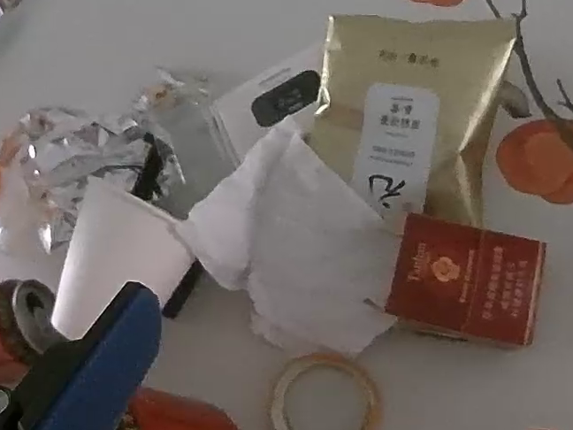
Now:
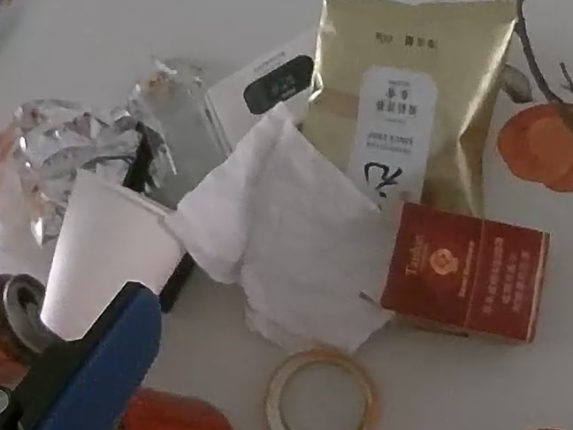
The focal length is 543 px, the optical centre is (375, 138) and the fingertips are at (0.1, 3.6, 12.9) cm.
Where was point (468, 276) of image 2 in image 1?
[469, 283]
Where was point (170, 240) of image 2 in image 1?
[179, 247]
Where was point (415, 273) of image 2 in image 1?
[417, 280]
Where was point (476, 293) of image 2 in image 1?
[476, 299]
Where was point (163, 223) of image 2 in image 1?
[172, 230]
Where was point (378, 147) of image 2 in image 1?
[382, 160]
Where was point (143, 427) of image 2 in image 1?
[154, 426]
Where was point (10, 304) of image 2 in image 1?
[18, 309]
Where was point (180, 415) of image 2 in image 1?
[181, 415]
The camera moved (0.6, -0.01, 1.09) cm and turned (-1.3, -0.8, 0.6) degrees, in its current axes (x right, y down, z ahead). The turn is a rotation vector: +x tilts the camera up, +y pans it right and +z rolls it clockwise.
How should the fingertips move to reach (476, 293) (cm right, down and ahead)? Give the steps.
Same point in image 1: (476, 299)
Lens distortion: small
Corrected for the turn = (476, 299) rotated by (1.3, 0.8, -0.6) degrees = (485, 285)
Shift in x = 485 - 476 = 9 px, too small to triangulate
Depth: about 23.4 cm
Right of the camera: about 4.5 cm
Down from the camera: about 6.9 cm
From the fingertips = (right, down, depth) - fingertips = (4.5, 6.9, 23.4) - (0.1, 3.6, 12.9) = (4.4, 3.3, 10.5) cm
Is that point where the fingertips would close? no
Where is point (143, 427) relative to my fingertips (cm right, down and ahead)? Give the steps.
Same point in image 1: (154, 426)
Lens distortion: too large to triangulate
Depth: about 18.6 cm
Right of the camera: about -9.6 cm
Down from the camera: about 11.9 cm
From the fingertips = (right, down, depth) - fingertips = (-9.6, 11.9, 18.6) - (0.1, 3.6, 12.9) = (-9.7, 8.3, 5.7) cm
Is that point where the fingertips would close? no
